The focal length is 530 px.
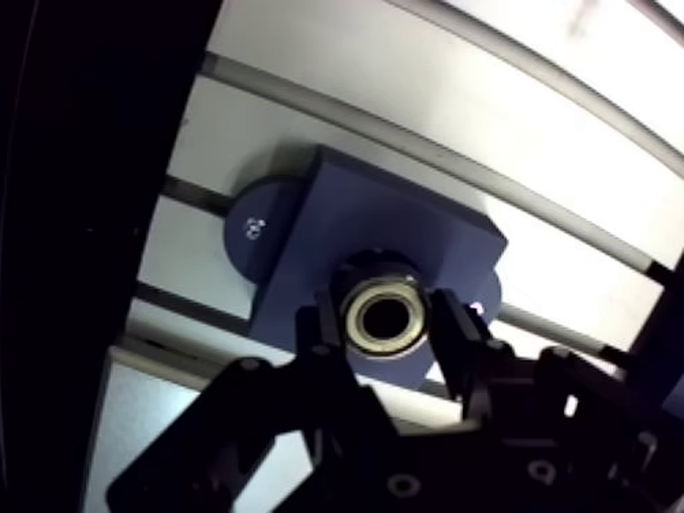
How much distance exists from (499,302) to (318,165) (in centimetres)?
9.8

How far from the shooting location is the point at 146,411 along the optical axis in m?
0.225

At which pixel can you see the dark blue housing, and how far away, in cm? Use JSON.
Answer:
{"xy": [400, 225], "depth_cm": 18.1}

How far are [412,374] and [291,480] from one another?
3.80 inches

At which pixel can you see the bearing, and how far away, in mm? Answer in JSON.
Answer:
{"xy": [384, 317], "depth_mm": 180}

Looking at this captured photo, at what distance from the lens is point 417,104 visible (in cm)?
18.6

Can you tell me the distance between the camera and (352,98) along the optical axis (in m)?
0.184

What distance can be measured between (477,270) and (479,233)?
1.5 cm

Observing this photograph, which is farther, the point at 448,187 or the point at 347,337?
the point at 448,187

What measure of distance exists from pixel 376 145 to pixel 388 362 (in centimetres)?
8.4

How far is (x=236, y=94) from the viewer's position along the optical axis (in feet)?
0.592

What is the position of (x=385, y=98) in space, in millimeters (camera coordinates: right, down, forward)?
(16, -57, 185)

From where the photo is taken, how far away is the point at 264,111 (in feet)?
0.604

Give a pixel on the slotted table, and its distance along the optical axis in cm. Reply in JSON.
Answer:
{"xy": [428, 83], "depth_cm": 18.3}

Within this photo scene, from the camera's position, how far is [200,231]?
203 millimetres

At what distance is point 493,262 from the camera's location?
0.190 m

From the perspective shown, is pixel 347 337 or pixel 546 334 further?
pixel 546 334

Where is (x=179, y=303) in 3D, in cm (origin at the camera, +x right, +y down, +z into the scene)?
(-7.1, 2.1, 22.2)

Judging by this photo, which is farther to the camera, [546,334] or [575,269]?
[546,334]

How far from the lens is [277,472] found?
0.817 ft
